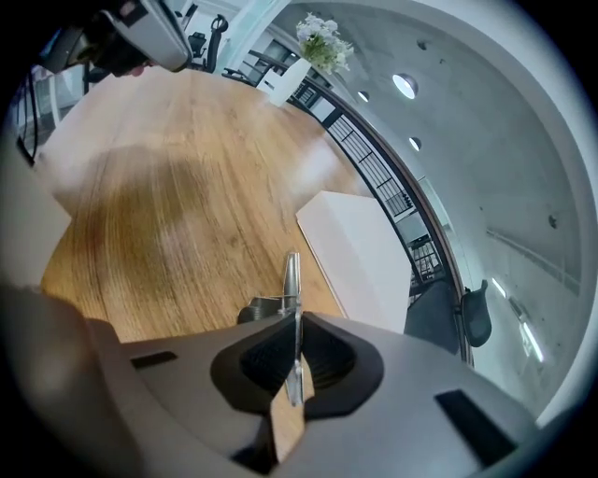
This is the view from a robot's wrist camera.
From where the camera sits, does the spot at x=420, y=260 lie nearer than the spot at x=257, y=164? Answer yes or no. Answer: no
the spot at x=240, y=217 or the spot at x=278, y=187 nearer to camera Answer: The spot at x=240, y=217 is closer to the camera.
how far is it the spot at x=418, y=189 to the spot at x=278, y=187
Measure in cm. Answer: My estimate is 77.9 centimeters.
